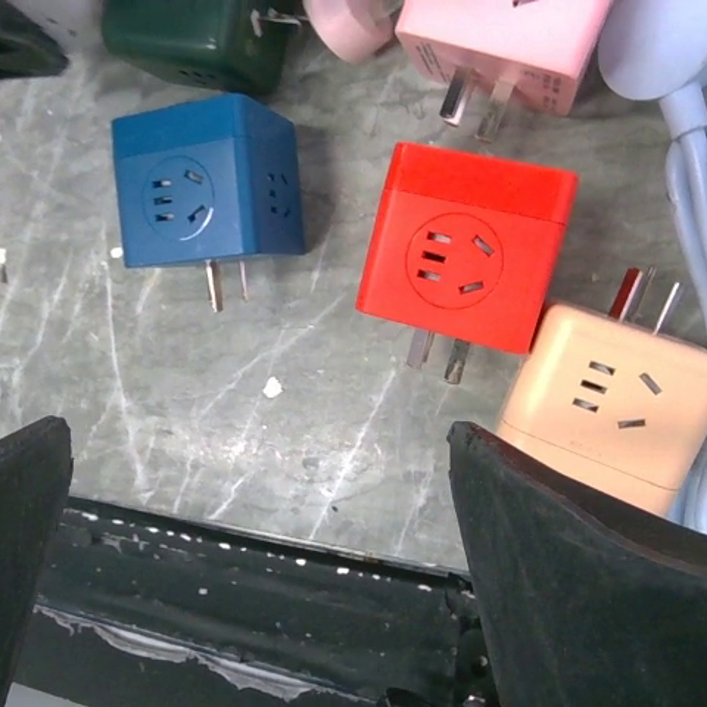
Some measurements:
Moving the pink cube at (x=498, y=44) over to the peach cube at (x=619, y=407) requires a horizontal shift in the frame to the right.
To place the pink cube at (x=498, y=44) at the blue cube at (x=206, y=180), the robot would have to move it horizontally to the left in the image.
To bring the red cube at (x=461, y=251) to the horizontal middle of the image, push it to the left.
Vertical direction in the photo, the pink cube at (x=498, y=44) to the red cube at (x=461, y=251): down.
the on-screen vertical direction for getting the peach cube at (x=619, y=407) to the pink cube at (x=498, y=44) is up
